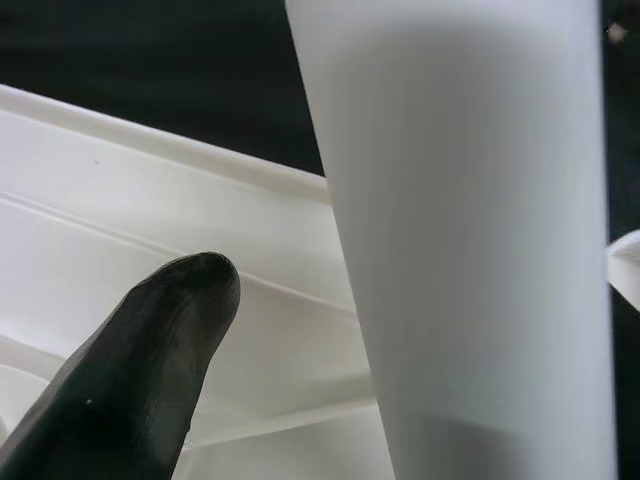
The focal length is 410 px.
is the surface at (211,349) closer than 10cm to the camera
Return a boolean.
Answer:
true
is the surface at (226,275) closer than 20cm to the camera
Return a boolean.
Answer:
true
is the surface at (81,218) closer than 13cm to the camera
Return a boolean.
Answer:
false
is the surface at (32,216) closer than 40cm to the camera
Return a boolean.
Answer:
true
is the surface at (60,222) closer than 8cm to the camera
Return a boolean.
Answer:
false
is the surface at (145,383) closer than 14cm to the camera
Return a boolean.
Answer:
true
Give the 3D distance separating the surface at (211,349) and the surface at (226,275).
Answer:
1.6cm
